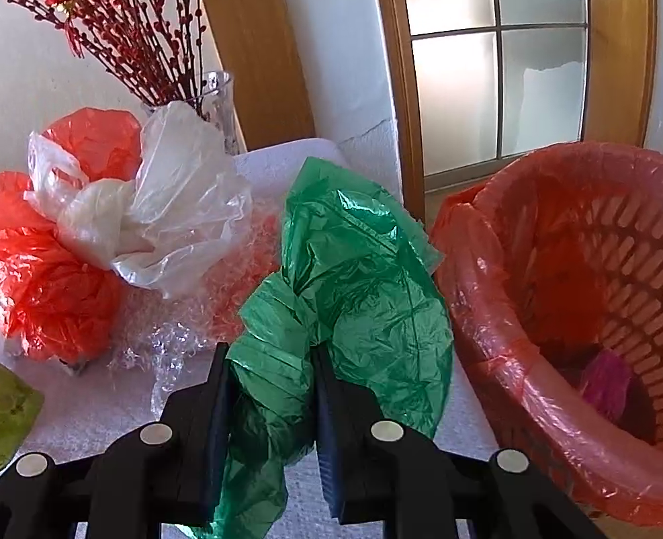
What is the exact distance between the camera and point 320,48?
80.0 centimetres

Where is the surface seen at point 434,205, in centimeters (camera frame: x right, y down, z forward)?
(36.5, -21.9, 141.3)

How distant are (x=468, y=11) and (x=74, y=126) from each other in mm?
1256

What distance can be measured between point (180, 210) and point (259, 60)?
0.71 metres

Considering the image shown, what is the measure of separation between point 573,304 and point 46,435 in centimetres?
44.2

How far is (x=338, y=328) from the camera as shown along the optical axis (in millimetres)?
114

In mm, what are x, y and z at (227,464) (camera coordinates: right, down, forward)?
(-24, 49, 92)

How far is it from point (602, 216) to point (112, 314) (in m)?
0.39

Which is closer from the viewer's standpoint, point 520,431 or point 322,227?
point 322,227

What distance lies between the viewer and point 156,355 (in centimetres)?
19.6

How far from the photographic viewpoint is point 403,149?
3.256 ft

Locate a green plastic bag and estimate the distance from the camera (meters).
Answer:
(367, 277), 0.121 meters

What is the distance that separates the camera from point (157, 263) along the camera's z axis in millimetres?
181

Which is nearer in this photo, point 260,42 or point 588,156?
point 588,156

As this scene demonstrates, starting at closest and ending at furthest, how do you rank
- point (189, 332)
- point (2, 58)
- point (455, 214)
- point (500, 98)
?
point (189, 332) < point (455, 214) < point (2, 58) < point (500, 98)

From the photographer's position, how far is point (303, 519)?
5.65 inches

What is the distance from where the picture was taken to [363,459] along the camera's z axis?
0.07 m

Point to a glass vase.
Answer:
(221, 103)

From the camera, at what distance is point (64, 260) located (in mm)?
178
